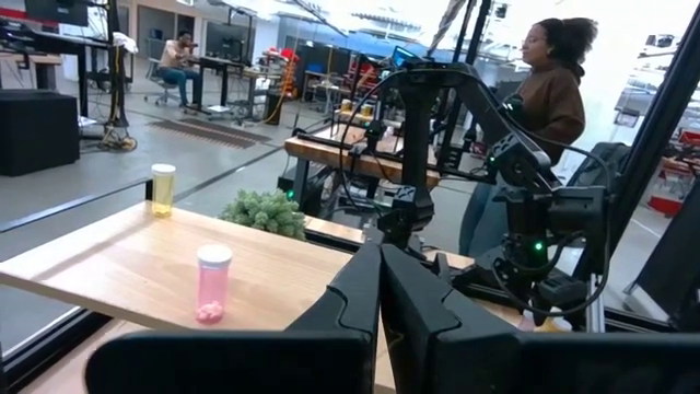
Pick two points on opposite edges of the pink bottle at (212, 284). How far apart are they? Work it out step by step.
True size ≈ 2.2 cm
Edges: (200, 284), (228, 284)
Size in the image = 228 - 200 = 28 px
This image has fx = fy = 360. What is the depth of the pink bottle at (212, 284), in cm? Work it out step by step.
Distance = focal length × true size / size in the image = 360 × 2.2 / 28 = 28.3 cm
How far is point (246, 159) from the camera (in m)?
3.870
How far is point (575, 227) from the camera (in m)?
0.514
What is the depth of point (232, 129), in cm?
500.8
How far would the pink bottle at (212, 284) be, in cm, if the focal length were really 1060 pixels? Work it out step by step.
Distance = focal length × true size / size in the image = 1060 × 2.2 / 28 = 83.3 cm
